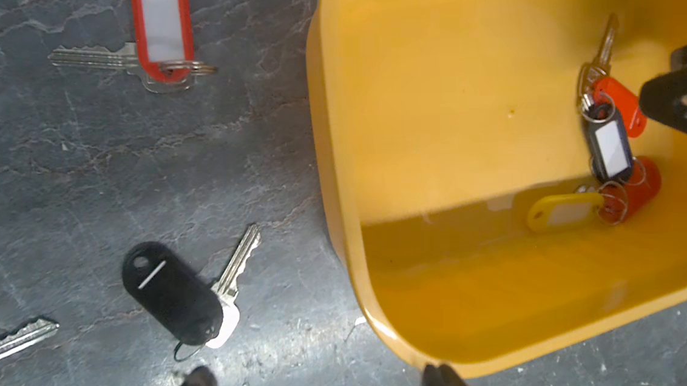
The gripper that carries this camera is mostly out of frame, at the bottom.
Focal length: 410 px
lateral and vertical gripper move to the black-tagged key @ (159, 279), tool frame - 2.6 inches to the left and 1.3 inches down
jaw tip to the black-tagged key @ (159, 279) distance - 4.0 inches
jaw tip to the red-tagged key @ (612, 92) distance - 9.2 inches
